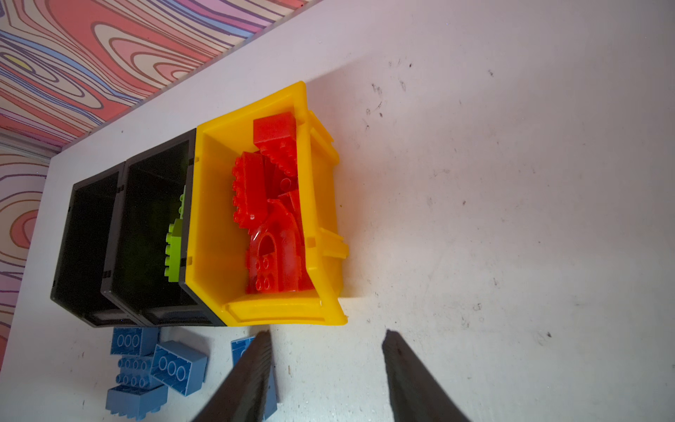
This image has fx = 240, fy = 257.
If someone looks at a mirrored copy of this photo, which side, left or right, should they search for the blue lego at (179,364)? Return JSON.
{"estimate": "right"}

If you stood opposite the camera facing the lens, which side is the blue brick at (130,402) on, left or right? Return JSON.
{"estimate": "right"}

